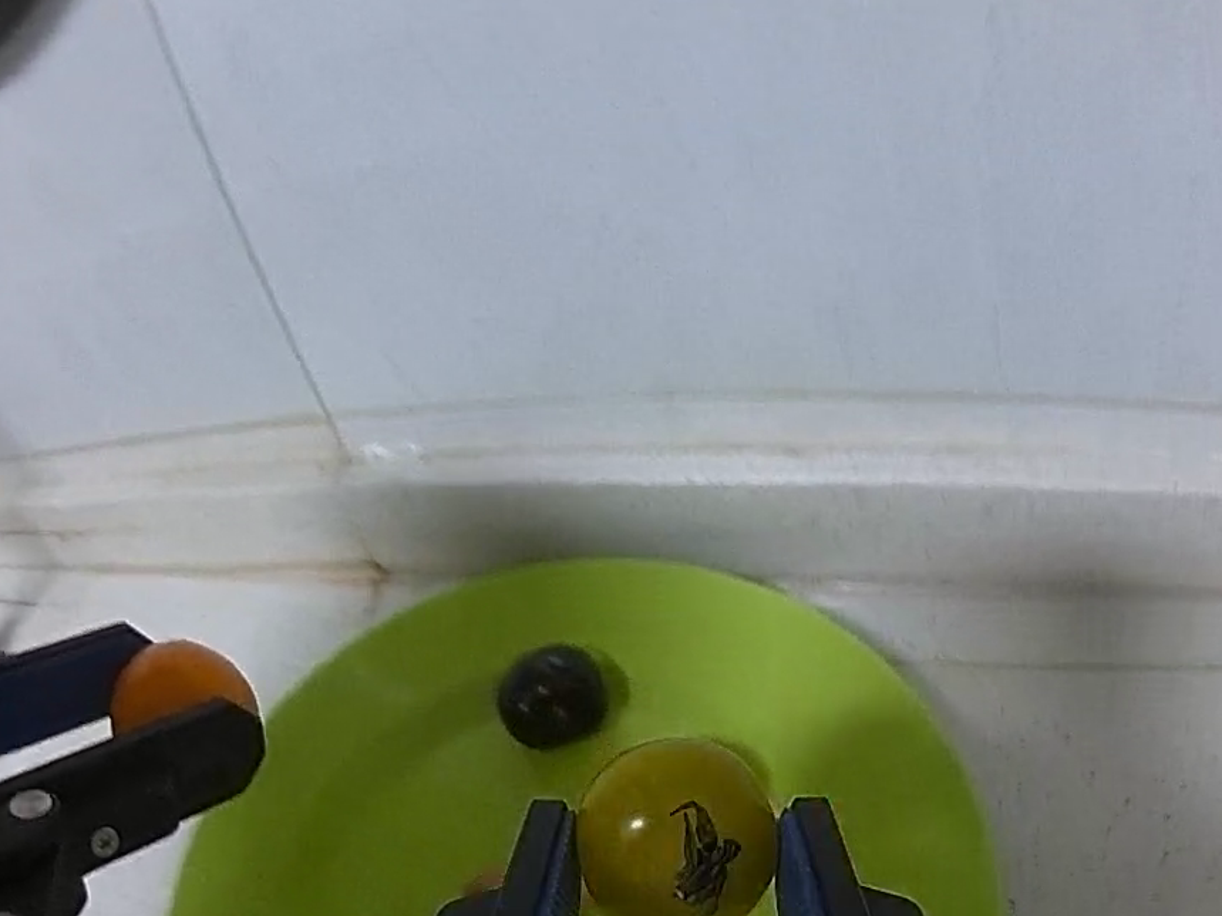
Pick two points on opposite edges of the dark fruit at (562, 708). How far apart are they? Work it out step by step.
True size ≈ 2.7 cm
Endpoints: (542, 645), (574, 743)
Size in pixels = √((574 - 542)² + (743 - 645)²) = 103 px
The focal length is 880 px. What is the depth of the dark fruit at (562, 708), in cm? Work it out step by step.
Distance from the camera = focal length × true size / size in pixels = 880 × 2.7 / 103 = 23.1 cm
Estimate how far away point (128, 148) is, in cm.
20.1
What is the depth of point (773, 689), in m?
0.232
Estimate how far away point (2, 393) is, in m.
0.293
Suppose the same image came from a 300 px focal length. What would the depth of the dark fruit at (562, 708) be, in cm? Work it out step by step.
Distance from the camera = focal length × true size / size in pixels = 300 × 2.7 / 103 = 7.9 cm
